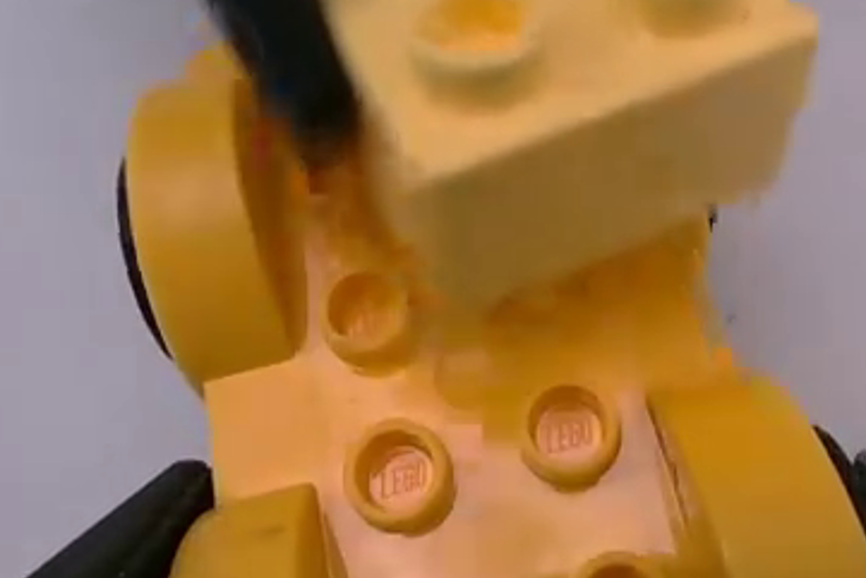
<question>To line the hand up with the yellow block located at (572, 49), how far left or right, and how far up or down?</question>
<answer>0cm to the right and 5cm up.</answer>
